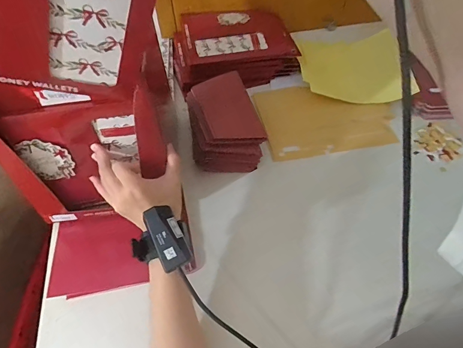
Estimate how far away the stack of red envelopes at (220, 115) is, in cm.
61.4
